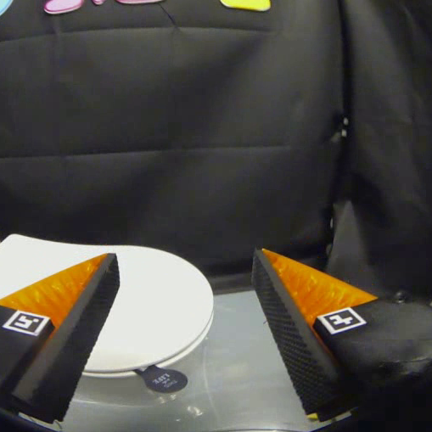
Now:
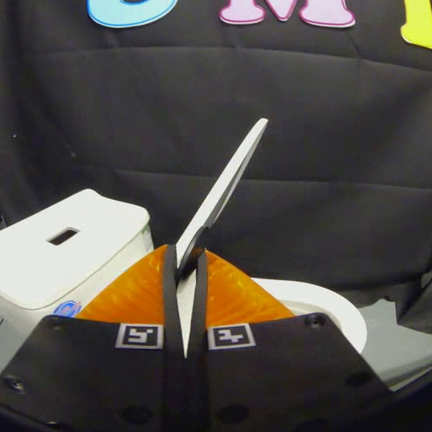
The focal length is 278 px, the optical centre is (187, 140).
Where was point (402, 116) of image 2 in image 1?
[228, 75]
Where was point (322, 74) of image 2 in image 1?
[134, 45]
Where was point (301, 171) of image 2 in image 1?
[126, 142]
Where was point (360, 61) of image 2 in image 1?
[173, 29]
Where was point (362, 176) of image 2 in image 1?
[194, 140]
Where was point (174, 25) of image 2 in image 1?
[10, 21]
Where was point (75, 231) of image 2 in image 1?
out of view
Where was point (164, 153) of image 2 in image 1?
[1, 139]
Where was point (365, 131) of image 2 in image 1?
[186, 95]
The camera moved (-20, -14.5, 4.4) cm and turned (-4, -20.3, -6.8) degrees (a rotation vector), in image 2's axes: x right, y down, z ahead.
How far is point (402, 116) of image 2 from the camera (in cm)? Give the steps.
Match in image 1: (228, 75)
Lens distortion: too large to triangulate
Depth ≈ 58.3 cm
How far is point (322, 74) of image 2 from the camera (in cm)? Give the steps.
Match in image 1: (134, 45)
Lens distortion: too large to triangulate
Depth ≈ 62.5 cm
